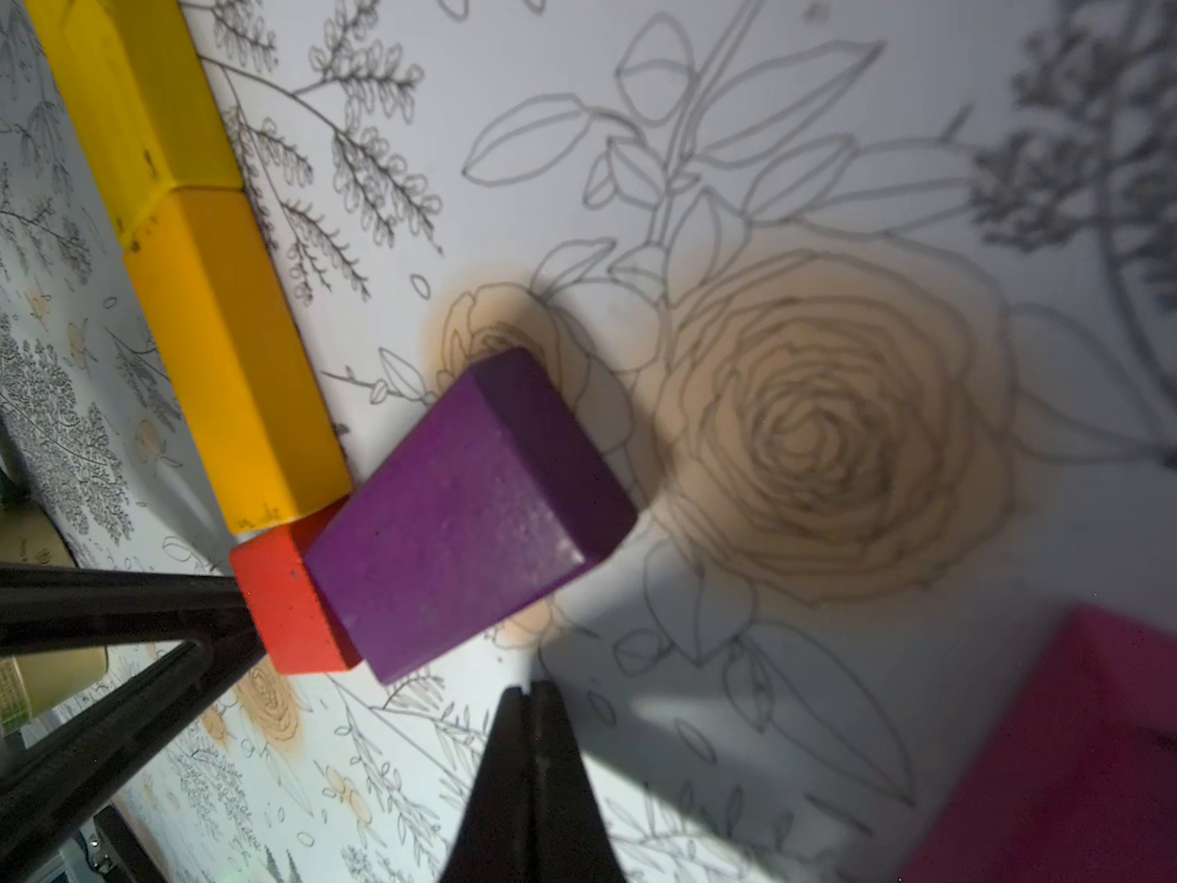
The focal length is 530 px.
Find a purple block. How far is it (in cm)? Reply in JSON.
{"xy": [493, 508], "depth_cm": 7.2}
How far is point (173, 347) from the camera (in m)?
0.109
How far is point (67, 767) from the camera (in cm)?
10.4
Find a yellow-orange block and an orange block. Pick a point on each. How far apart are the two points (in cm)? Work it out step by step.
Yellow-orange block: pixel (196, 257), depth ≈ 9.8 cm
Orange block: pixel (302, 633), depth ≈ 10.8 cm
Offset across the image ≈ 7.0 cm
Depth offset = 10.8 - 9.8 = 1.0 cm
Straight-line distance = √(offset across the image² + depth offset²) = √(7.0² + 1.0²) = 7.1 cm
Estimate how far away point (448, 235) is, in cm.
8.4
